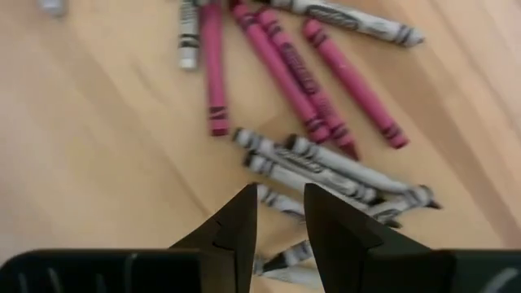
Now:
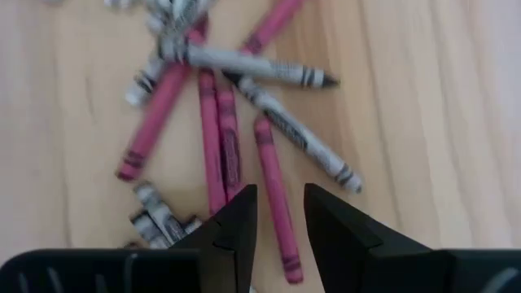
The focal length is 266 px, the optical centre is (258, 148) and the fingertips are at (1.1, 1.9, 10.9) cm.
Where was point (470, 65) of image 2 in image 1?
out of view
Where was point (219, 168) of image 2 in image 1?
[294, 82]
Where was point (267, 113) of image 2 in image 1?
[310, 14]
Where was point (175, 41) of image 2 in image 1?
out of view
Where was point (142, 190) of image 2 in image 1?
[242, 134]
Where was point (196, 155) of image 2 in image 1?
[266, 84]
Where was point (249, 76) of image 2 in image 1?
out of view
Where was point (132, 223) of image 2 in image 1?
[246, 166]
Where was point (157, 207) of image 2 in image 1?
[260, 143]
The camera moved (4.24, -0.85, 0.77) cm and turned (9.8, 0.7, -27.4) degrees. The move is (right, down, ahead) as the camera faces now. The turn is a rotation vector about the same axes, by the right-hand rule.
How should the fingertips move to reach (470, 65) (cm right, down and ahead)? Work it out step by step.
In image 1: out of view, so can't triangulate
Depth ≈ 14.4 cm
Right of the camera ≈ 11.7 cm
Down from the camera ≈ -4.5 cm
From the fingertips = (right, down, depth) − fingertips = (11.7, -4.5, 14.4) − (1.1, 1.9, 10.9) = (10.6, -6.4, 3.5) cm
Would closing now pinch that exact spot? no
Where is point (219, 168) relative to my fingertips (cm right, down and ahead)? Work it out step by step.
In image 1: (294, 82)
Lens distortion: small
Without the rotation = (294, 82) rotated by (-9.8, -0.7, 27.4) degrees = (305, 150)
Shift in x = 305 − 219 = 86 px
Pixels from centre = 305 − 258 = 47 px
Depth = (focal length × move right − pixels from centre × move ahead) ÷ shift = (266 × 4.24 − 47 × 0.77) ÷ 86 = (1127.84 − 36.19) ÷ 86 = 1091.65 ÷ 86 = 12.7 cm
Right of the camera = (x − centre x) × depth ÷ focal length = (219 − 258) × 12.7 ÷ 266 = -1.9 cm
Down from the camera = (y − centre y) × depth ÷ focal length = (168 − 148) × 12.7 ÷ 266 = 1.0 cm
From the fingertips = (right, down, depth) − fingertips = (-1.9, 1.0, 12.7) − (1.1, 1.9, 10.9) = (-3.0, -0.9, 1.8) cm
Would closing now pinch that exact spot? no
